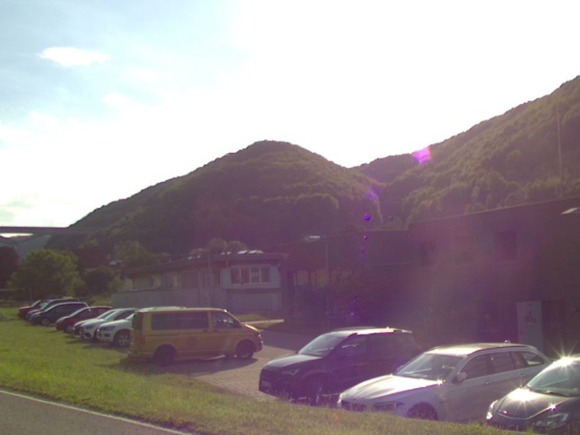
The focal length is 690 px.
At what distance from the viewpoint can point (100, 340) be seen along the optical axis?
32039mm

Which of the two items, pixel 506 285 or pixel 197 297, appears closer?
pixel 506 285

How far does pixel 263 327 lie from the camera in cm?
4290

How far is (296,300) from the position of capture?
3858cm

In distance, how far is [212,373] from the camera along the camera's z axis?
2298 centimetres

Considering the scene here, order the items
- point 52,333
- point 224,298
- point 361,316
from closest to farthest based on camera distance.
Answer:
point 361,316 < point 52,333 < point 224,298

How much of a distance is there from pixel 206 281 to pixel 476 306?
4078 centimetres

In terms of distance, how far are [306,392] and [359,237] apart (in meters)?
21.7

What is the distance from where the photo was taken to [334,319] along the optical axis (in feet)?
129

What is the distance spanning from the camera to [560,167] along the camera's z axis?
128 ft

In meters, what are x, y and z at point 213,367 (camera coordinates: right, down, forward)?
(-2.67, 5.19, 24.56)

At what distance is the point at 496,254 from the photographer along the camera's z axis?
27835mm

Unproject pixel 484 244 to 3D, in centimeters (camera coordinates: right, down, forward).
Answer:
(813, 107, 2828)

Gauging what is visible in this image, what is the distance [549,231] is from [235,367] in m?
12.6

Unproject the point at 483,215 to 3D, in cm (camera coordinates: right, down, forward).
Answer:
(813, -9, 2840)

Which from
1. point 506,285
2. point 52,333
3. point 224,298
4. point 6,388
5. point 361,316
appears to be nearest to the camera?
point 6,388

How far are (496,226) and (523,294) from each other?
118 inches

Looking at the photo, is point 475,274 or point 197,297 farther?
point 197,297

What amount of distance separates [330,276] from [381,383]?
27.6 meters

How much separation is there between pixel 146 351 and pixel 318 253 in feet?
61.1

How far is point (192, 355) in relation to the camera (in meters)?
24.8

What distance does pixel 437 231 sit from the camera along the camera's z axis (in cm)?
3098

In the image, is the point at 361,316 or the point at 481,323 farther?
the point at 361,316
